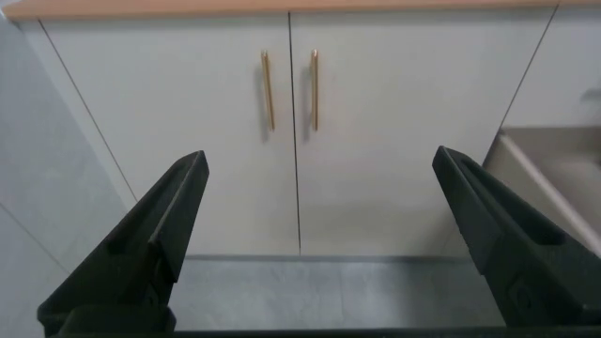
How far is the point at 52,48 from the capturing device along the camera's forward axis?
20.12 inches

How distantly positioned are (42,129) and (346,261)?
0.879m

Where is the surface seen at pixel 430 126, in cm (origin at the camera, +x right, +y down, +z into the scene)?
(26.7, -9.7, 61.7)

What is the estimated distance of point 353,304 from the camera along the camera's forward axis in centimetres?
93.2

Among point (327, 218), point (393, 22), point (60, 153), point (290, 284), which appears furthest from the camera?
point (290, 284)

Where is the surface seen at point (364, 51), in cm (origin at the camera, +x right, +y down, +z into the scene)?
(11.1, -20.8, 51.5)

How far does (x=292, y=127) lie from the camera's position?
0.622 m

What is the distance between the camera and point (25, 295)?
49.9 centimetres

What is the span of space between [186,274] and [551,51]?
3.581 feet

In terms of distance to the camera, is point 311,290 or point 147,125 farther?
point 311,290

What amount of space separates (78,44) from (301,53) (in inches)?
14.88

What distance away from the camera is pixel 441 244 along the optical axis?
89.8cm

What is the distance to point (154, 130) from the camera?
62.6 cm

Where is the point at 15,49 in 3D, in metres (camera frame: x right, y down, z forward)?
(-0.457, -0.201, 0.483)

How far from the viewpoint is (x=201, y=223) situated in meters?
0.831

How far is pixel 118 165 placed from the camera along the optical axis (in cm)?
68.9

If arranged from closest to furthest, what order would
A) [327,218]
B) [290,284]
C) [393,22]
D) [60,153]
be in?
1. [393,22]
2. [60,153]
3. [327,218]
4. [290,284]

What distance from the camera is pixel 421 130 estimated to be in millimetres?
624

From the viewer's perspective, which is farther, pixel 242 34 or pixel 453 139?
pixel 453 139

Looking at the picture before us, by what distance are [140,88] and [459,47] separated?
572 mm

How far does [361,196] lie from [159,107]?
49.6cm

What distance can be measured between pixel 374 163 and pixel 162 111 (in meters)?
0.457

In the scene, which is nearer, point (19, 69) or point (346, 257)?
point (19, 69)
